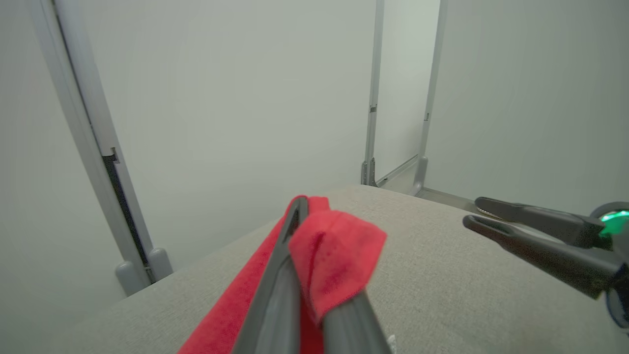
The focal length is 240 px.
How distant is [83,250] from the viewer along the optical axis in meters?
0.493

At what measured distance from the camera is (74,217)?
0.468 metres

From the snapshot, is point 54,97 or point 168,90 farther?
point 168,90

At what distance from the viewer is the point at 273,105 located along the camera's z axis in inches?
30.12

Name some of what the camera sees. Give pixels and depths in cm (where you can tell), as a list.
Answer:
- wall (221, 98): 63.8 cm
- garment (339, 255)

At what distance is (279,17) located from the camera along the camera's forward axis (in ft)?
2.274

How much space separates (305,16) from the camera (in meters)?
0.724

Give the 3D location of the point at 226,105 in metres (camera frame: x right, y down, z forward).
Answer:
(-0.242, -0.226, 0.653)

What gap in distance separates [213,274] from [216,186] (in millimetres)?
393

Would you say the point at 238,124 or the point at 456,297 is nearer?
the point at 456,297

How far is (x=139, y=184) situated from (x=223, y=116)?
26.8 centimetres

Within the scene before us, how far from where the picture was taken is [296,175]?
933 millimetres

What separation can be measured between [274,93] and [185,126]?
0.951ft

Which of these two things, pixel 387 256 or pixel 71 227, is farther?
pixel 71 227

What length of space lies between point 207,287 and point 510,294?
1.362ft

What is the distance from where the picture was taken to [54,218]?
443mm

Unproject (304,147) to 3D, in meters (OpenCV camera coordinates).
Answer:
(-0.039, -0.153, 0.905)

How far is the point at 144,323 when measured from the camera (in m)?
0.276
